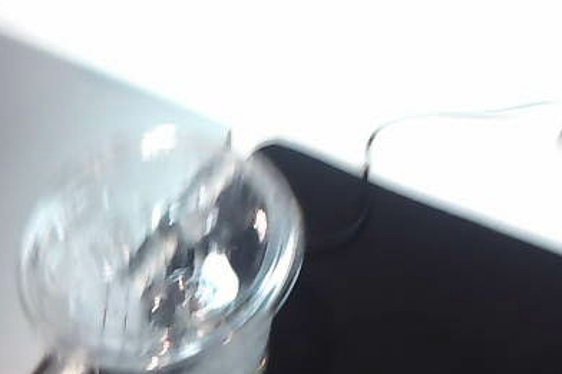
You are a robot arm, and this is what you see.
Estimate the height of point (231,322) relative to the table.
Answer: Approximately 0.112 m
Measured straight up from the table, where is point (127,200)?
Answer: Approximately 0.117 m
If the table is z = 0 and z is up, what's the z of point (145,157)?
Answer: Approximately 0.118 m
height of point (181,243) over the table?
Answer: Approximately 0.116 m
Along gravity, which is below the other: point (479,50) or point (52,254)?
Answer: Point (479,50)
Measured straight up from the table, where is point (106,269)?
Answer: Approximately 0.112 m
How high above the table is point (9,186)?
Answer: Approximately 0.019 m
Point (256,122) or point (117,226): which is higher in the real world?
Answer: Point (117,226)
